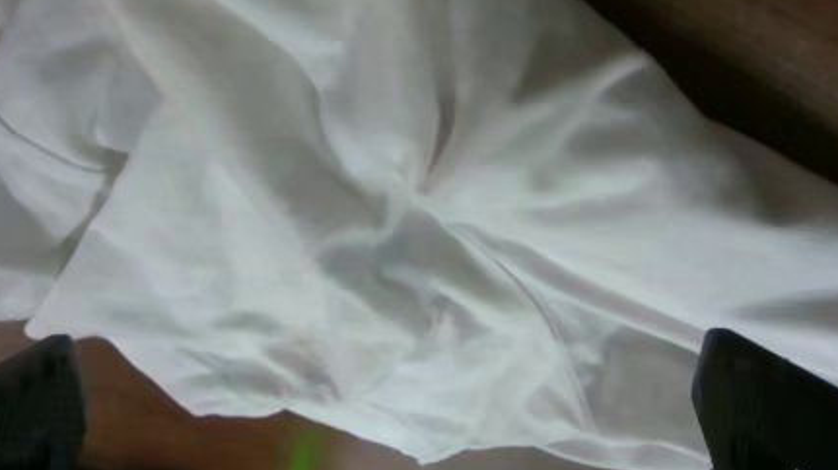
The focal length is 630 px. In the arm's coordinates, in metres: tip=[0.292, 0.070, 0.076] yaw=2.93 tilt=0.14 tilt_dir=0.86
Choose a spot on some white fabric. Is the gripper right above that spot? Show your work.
White fabric: at (317, 167)
Going straight down, the gripper lands at: (412, 135)
Gap right in the picture ≈ -0.025 m
Gap up in the picture ≈ -0.013 m
Picture right, in the arm's axes = (cos(yaw), sin(yaw)) = (cos(2.93), sin(2.93)) = (-0.978, 0.210)
Picture up, in the arm's axes = (-sin(yaw), cos(yaw)) = (-0.210, -0.978)
Move = gap right × picture right + gap up × picture up = -0.025 × (-0.978, 0.210) + (-0.013) × (-0.210, -0.978) = (0.027, 0.007) m
New position = tip + move = (0.292, 0.070) + (0.027, 0.007) = (0.319, 0.077) m
Length of the move = √(0.027² + 0.007²) = 0.028 m
Lined up (within 0.02 m)? 0.028 ≥ 0.02, so no
